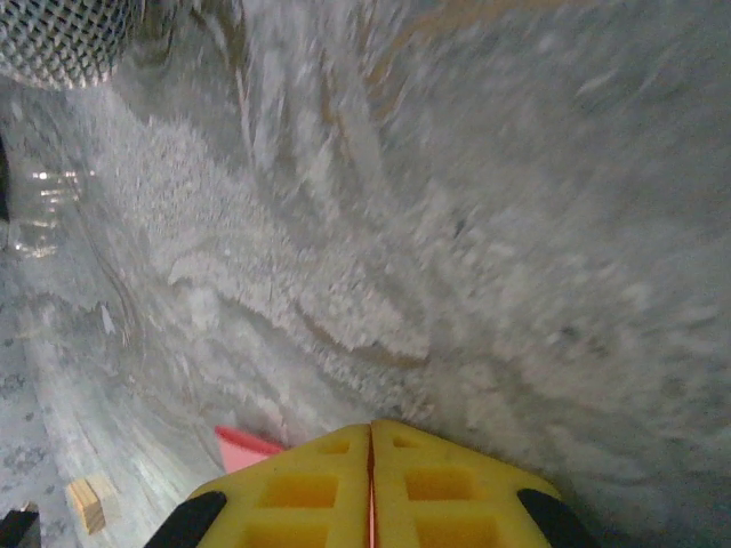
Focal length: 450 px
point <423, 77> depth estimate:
0.070m
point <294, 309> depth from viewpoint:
0.110m
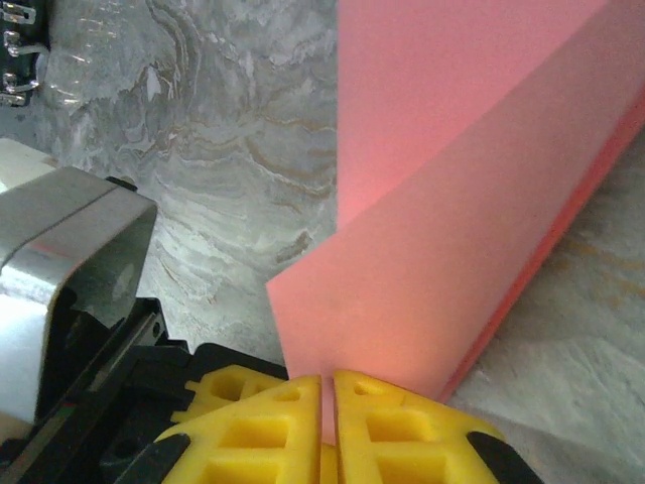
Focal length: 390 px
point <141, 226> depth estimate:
0.097m
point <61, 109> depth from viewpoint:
0.431m
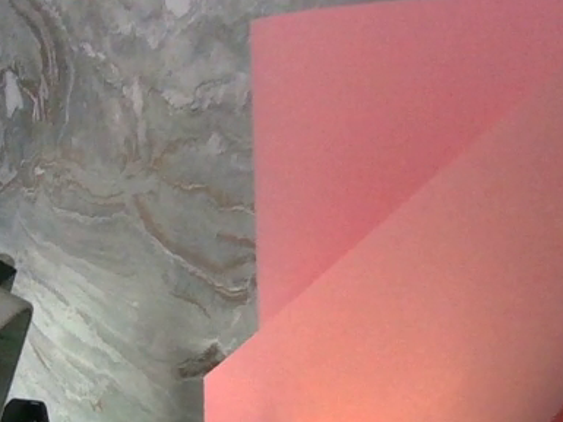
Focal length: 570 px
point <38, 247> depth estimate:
0.228m
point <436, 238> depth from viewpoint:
0.081m
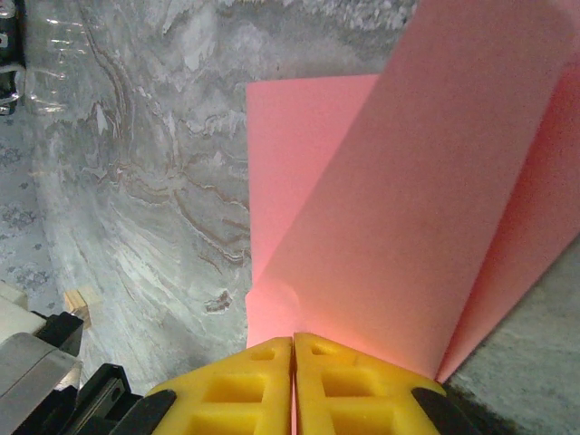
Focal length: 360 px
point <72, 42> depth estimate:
0.234m
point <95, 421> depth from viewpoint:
0.155m
